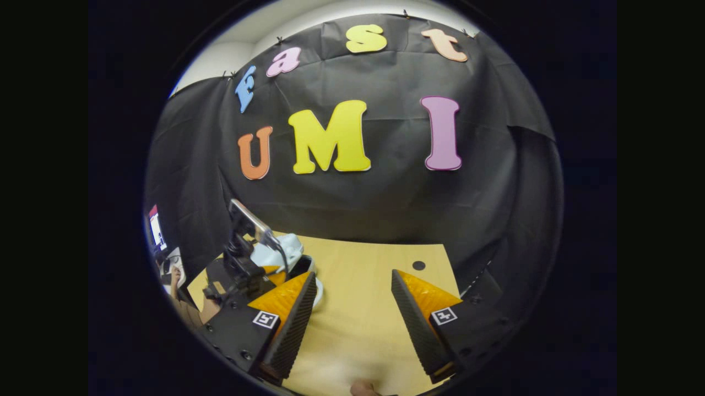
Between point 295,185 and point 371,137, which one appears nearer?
point 371,137

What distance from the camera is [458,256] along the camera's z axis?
725 millimetres

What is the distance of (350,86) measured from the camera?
58.5 cm

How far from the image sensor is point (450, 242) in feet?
2.331

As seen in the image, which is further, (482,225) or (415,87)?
(482,225)

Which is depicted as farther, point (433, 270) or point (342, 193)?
point (342, 193)

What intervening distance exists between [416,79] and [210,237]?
160.4cm

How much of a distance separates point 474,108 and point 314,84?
2.339ft

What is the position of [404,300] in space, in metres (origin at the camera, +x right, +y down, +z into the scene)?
(0.036, 0.081, 0.102)

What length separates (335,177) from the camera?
0.729m

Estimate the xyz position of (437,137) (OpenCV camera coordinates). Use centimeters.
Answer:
(30.9, -27.1, 56.0)

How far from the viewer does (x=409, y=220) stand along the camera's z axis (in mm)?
720

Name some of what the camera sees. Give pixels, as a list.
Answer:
- case (274, 256)

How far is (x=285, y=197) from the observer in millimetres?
849

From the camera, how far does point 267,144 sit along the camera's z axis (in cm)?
78.3

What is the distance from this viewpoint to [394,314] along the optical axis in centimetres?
40.0

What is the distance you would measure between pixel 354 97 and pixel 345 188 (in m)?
0.452

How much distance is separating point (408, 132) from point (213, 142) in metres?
1.338
